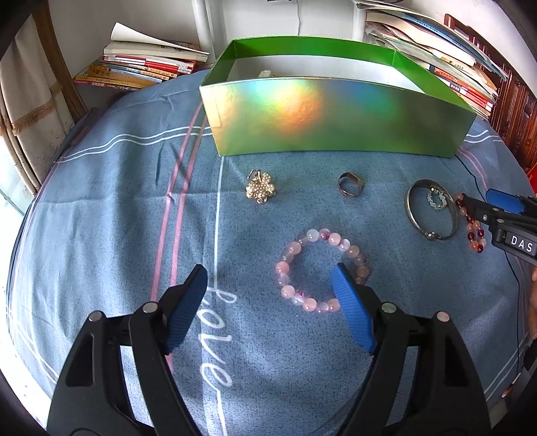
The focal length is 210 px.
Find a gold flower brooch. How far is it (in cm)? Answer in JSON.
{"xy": [261, 189], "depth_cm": 14.6}
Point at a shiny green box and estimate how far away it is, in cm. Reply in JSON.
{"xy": [336, 121], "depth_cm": 14.9}
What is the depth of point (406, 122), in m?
0.14
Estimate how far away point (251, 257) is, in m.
0.13
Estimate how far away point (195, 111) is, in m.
0.23
